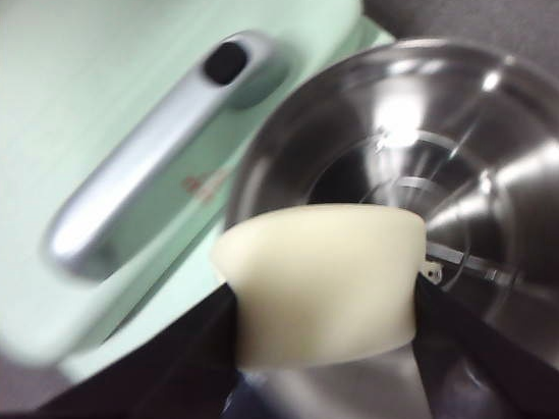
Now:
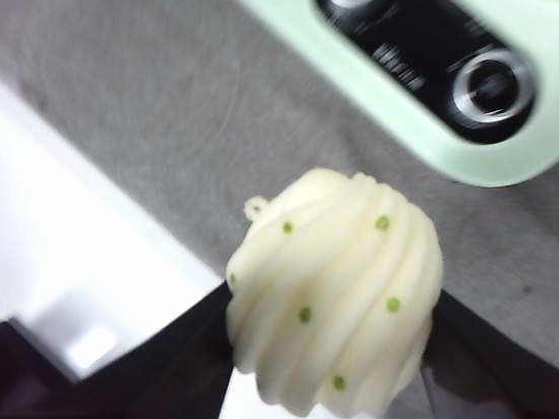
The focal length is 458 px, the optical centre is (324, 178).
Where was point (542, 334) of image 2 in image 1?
out of view
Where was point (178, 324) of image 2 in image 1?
on the gripper
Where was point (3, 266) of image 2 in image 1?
out of view
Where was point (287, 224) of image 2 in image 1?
moved
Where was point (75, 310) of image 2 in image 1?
out of view
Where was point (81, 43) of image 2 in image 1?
out of view
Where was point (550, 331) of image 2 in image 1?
out of view
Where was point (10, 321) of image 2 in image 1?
out of view
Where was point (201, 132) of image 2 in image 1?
out of view
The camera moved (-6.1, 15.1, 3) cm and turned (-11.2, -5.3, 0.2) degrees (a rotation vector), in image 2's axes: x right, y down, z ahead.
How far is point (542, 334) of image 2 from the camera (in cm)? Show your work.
Match in image 1: out of view, so can't triangulate
Depth ≈ 28.5 cm
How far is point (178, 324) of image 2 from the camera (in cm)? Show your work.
Match in image 1: it moves with the camera, so can't triangulate
Depth ≈ 9.3 cm
